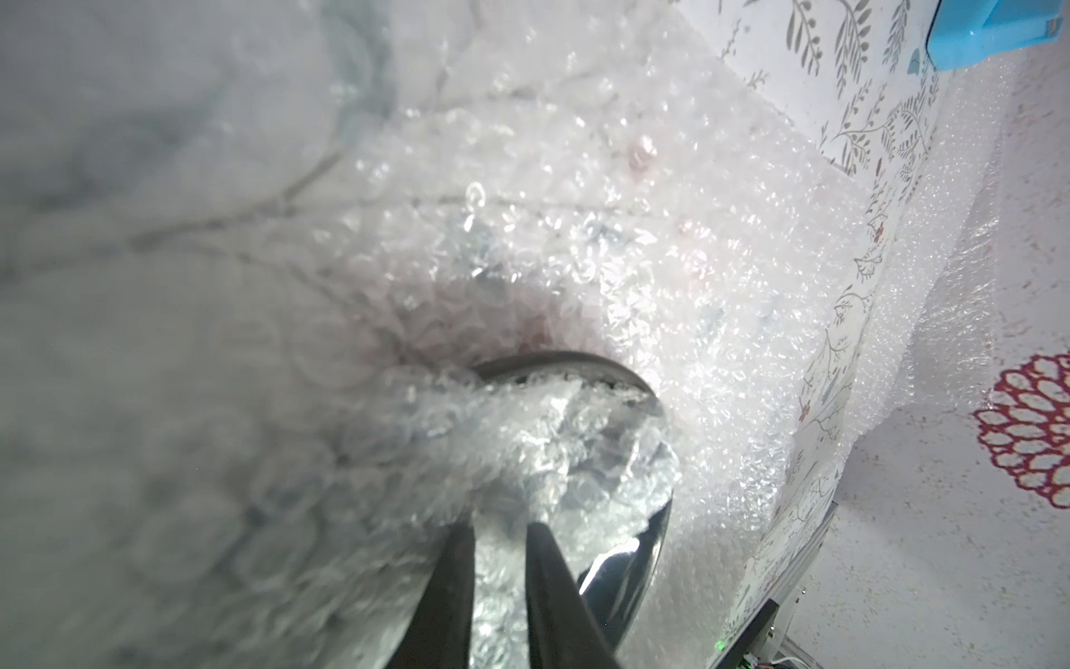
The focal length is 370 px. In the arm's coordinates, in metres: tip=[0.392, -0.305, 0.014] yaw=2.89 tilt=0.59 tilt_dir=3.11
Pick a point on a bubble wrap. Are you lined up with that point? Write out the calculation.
Bubble wrap: pixel (566, 191)
Going straight down, the gripper lands at: (518, 542)
Offset right in the image ≈ 0.017 m
Offset up in the image ≈ 0.080 m
Image right, in the arm's axes = (cos(yaw), sin(yaw)) = (cos(2.89), sin(2.89)) = (-0.969, 0.249)
Image up, in the arm's axes = (-sin(yaw), cos(yaw)) = (-0.249, -0.969)
Move = offset right × image right + offset up × image up = 0.017 × (-0.969, 0.249) + 0.080 × (-0.249, -0.969) = (-0.036, -0.073) m
New position = tip + move = (0.392, -0.305) + (-0.036, -0.073) = (0.356, -0.378) m
Length of the move = √((-0.036)² + (-0.073)²) = 0.081 m
Lined up (within 0.02 m)? 0.081 ≥ 0.02, so no
